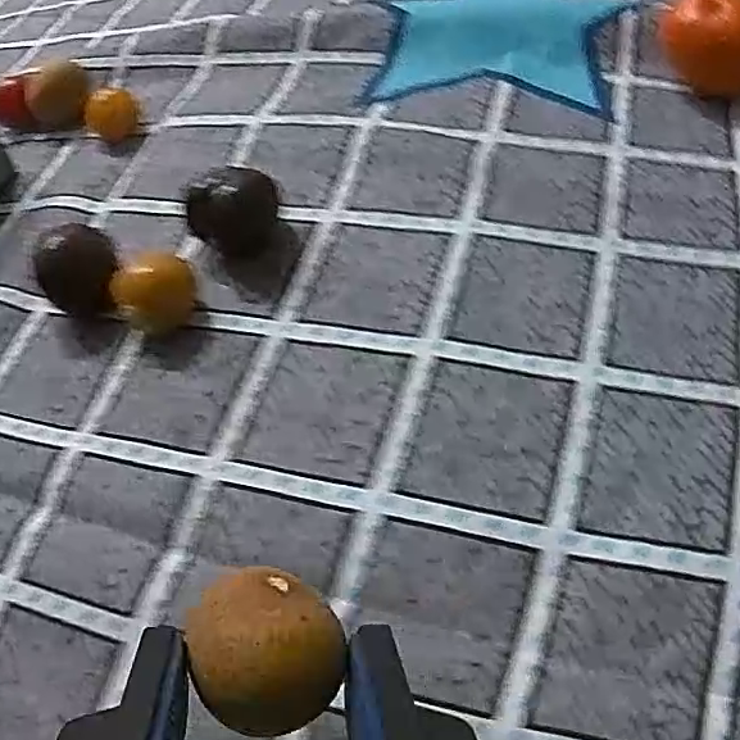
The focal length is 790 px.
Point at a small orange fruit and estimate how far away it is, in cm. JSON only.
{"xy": [712, 33], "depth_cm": 18.8}
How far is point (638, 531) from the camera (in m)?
0.15
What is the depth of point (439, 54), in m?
0.25
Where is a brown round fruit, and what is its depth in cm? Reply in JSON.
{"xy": [263, 641], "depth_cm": 10.8}
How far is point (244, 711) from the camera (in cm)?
11.0
